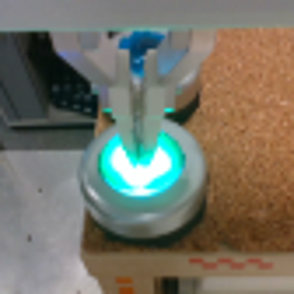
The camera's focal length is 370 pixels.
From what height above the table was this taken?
7.6 inches.
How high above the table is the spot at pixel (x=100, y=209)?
1.2 inches.
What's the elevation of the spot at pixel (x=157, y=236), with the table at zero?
0.6 inches.
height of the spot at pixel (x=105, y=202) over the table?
1.3 inches.
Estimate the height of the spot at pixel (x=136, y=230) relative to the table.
0.9 inches.
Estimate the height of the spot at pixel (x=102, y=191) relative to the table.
1.4 inches.
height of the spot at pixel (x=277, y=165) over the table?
0.0 inches.
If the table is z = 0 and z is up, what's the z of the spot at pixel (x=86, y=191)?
1.2 inches.
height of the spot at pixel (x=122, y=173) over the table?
1.5 inches.
